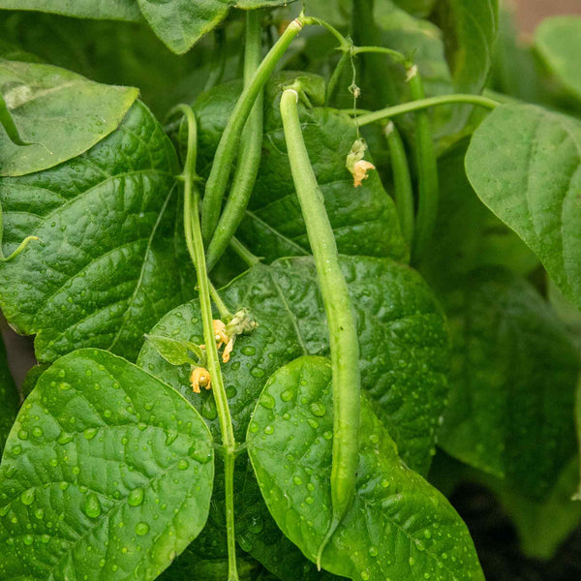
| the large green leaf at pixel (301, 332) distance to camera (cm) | 35.3 |
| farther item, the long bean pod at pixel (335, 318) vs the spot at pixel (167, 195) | spot at pixel (167, 195) |
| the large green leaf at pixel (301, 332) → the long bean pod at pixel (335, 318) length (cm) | 5.5 |
